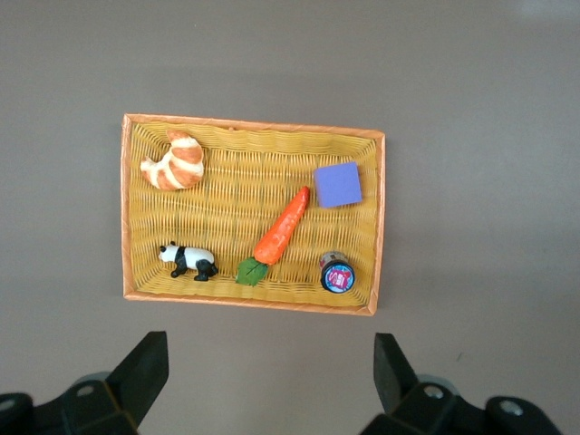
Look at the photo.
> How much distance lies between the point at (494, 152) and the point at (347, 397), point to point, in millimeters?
about 497 mm
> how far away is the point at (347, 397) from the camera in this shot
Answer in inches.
about 24.7 in
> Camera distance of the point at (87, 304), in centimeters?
about 60.9 cm
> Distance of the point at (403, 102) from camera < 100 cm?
yes
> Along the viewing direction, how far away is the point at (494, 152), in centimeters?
about 59.1 cm
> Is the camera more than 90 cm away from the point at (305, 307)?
no
